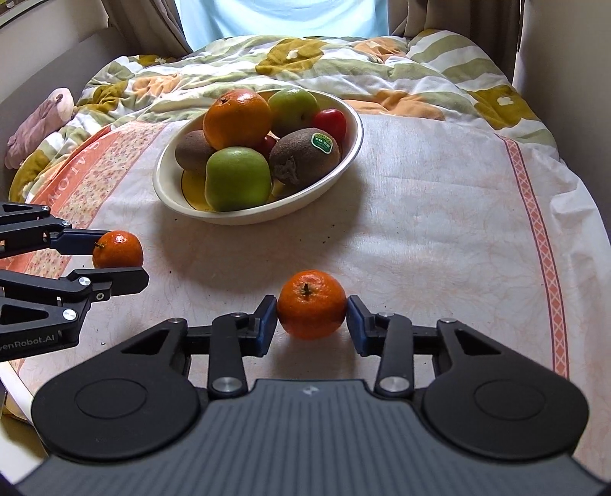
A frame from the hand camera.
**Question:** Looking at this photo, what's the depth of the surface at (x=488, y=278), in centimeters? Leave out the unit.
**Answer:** 17.3

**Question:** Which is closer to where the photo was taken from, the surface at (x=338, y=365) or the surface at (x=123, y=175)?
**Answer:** surface at (x=338, y=365)

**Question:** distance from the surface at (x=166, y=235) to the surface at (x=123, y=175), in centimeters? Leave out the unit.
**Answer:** 15.6

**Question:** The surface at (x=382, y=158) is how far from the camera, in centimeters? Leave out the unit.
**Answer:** 26.0

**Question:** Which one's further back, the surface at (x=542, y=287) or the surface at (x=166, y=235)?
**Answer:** surface at (x=166, y=235)

